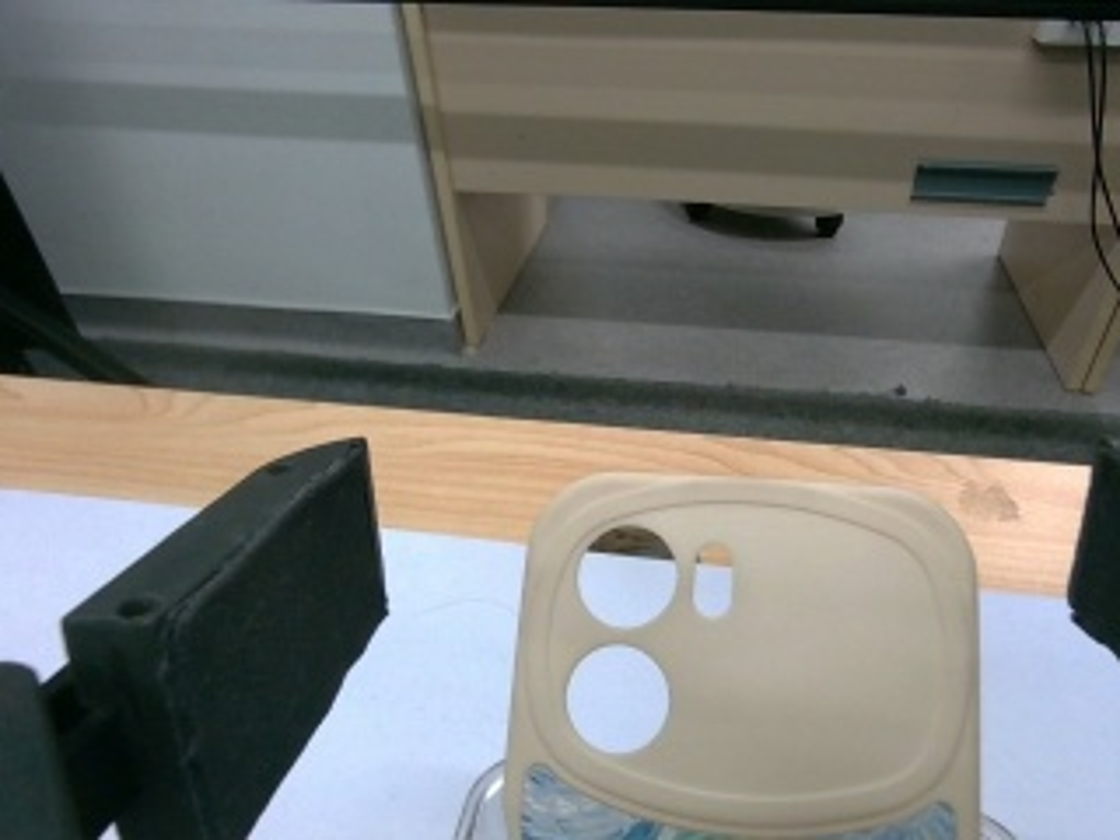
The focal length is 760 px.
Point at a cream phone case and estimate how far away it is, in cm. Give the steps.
Position in the image: (743, 677)
Endpoints: (516, 656), (978, 656)
Apparent size = 978 − 516 = 462 px
Physical size ≈ 8.1 cm
Distance from the camera = focal length × physical size / apparent size = 760 × 8.1 / 462 = 13.3 cm
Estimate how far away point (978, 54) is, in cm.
108.6
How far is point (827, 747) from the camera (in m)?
0.13
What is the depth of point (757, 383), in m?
1.47
